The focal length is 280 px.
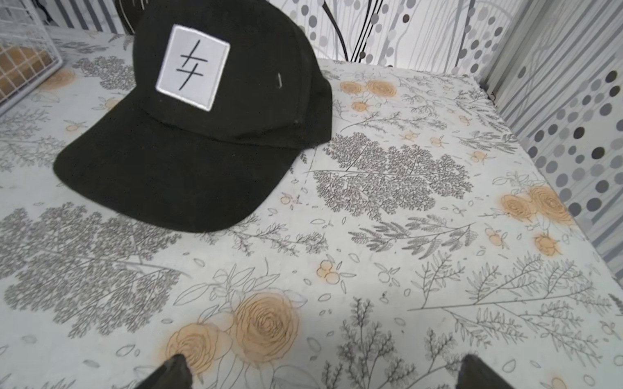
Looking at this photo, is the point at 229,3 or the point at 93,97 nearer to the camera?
the point at 229,3

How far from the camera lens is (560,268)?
0.691 feet

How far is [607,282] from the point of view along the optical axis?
20.5 cm

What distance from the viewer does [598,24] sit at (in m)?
0.31

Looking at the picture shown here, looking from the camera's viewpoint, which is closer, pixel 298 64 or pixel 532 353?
pixel 532 353

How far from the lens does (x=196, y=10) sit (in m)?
0.23

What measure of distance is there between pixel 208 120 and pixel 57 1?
0.35 metres

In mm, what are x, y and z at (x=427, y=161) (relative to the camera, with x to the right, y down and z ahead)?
(119, -31, 278)

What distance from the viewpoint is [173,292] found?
17.2 cm

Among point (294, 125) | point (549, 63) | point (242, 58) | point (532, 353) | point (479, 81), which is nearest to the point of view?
point (532, 353)

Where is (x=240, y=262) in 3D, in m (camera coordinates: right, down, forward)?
(-0.048, 0.044, 0.190)

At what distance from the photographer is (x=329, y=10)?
395 mm

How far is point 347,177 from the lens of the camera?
0.25 m

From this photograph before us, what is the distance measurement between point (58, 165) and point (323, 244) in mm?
198

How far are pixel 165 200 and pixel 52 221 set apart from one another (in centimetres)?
7.7

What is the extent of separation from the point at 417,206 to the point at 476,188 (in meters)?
0.07

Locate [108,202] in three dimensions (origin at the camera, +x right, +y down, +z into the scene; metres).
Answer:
(-0.134, 0.006, 0.189)

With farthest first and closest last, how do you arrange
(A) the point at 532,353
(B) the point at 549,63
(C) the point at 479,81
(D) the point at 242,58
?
(C) the point at 479,81
(B) the point at 549,63
(D) the point at 242,58
(A) the point at 532,353

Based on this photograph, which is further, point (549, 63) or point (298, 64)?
point (549, 63)

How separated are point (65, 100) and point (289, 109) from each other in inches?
8.79

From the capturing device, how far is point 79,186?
19.4cm

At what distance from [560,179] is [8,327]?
1.690 feet

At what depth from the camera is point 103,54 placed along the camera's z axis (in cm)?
34.3
